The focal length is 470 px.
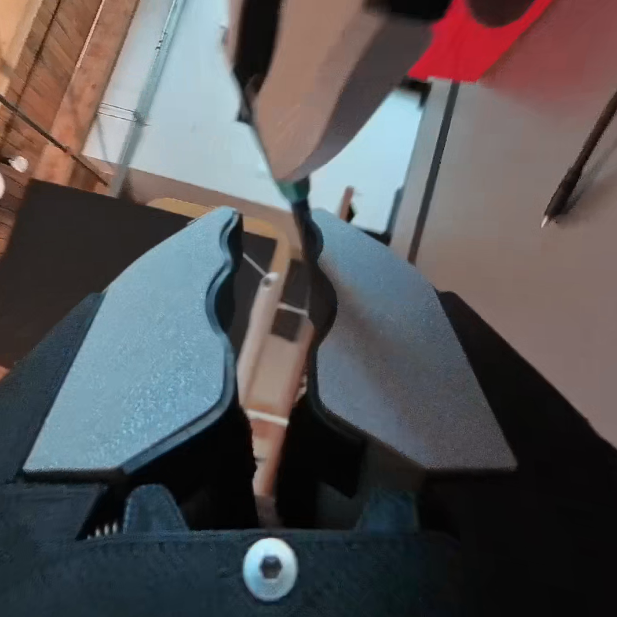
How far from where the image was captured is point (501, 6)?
0.267ft

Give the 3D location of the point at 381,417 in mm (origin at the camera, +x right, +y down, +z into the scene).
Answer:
(10, 15, 73)

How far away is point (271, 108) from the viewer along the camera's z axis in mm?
96

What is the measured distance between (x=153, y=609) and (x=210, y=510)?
0.958ft

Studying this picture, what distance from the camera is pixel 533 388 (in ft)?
0.260

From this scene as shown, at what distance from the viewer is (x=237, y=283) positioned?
59.6cm

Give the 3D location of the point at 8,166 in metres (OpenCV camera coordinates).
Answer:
(-2.563, -1.224, 3.671)

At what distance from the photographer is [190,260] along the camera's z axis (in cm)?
10.1

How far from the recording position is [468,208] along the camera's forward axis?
0.412 metres

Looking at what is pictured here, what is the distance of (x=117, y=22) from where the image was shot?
4.184m

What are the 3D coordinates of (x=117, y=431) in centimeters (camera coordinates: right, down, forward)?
(-2.8, 1.7, 6.9)

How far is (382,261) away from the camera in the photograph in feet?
0.341

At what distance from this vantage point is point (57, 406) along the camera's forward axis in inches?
2.81
